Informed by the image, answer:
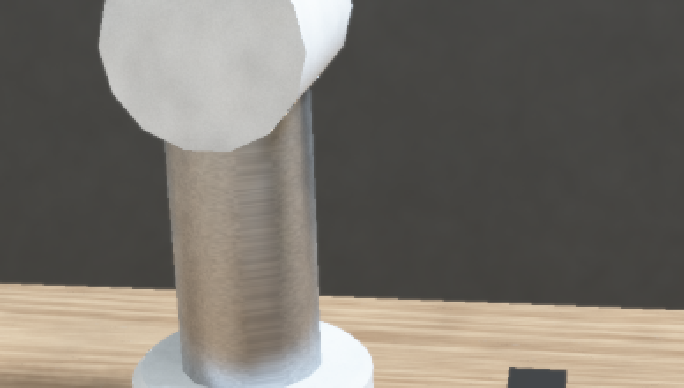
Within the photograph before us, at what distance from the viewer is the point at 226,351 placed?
1.842ft

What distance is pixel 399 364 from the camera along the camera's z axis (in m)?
0.665

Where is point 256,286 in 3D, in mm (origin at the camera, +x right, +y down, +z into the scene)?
(-35, 38, 551)

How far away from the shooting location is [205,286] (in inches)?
21.85

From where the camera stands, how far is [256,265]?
54.8cm

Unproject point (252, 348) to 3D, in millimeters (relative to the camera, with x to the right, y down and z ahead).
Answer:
(-37, 64, 560)

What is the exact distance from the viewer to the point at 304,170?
55.1cm

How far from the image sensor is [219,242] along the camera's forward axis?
1.789 feet

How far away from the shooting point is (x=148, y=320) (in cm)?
72.4

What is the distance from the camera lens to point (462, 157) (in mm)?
1011

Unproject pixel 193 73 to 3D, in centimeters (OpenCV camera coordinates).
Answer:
(-5.7, -4.6, 50.9)

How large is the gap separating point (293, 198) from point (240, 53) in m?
0.073

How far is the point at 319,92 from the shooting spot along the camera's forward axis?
101.2 centimetres
